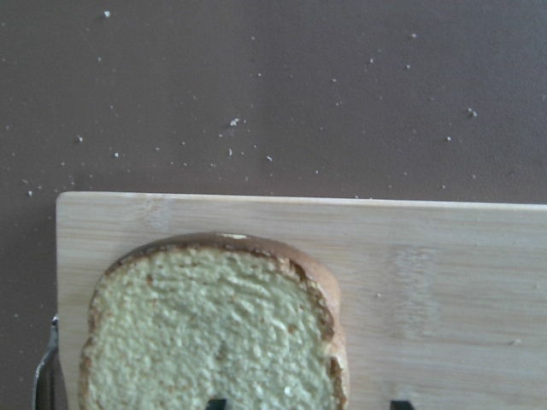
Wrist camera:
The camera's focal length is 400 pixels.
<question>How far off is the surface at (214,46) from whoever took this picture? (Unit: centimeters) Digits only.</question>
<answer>18.4</answer>
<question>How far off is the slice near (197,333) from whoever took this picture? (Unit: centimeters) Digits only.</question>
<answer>15.5</answer>
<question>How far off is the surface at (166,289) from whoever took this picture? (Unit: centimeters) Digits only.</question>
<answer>15.7</answer>
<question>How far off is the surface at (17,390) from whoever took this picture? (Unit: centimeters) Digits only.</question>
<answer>21.8</answer>
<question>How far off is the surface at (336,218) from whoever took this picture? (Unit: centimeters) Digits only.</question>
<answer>16.3</answer>
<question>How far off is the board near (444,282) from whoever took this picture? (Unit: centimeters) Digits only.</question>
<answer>15.6</answer>
